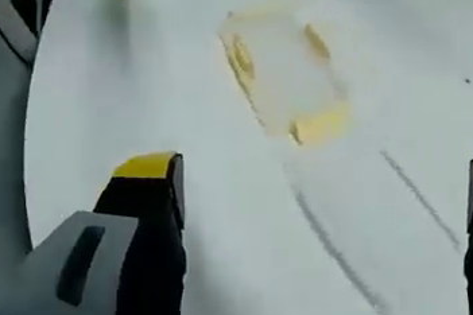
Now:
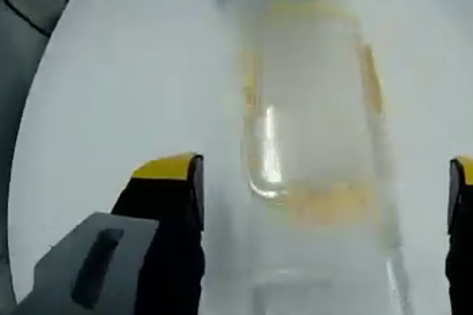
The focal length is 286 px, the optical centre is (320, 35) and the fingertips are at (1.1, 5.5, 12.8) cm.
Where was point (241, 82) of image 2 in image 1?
[228, 55]
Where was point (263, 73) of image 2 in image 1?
[248, 46]
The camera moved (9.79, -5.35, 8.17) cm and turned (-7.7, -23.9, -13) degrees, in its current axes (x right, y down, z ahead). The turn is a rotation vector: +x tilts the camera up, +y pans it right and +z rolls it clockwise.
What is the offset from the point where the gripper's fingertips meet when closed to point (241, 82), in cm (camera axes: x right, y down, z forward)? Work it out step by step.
Same point in image 1: (228, 55)
Lens distortion: small
Corrected for the turn = (228, 55) rotated by (7.7, 23.9, 13) degrees = (352, 9)
Disparity in x = 352 - 241 = 111 px
Pixels from centre = 352 - 320 = 32 px
Depth = (focal length * move right - pixels from centre * move ahead) / disparity = (286 * 9.79 - 32 * 8.17) / 111 = (2799.94 - 261.44) / 111 = 2538.5 / 111 = 22.9 cm
Right of the camera ~ -6.5 cm
Down from the camera ~ 3.9 cm
Offset = (right, down, depth) - fingertips = (-6.5, 3.9, 22.9) - (1.1, 5.5, 12.8) = (-7.6, -1.6, 10.1) cm
Between the fingers? no
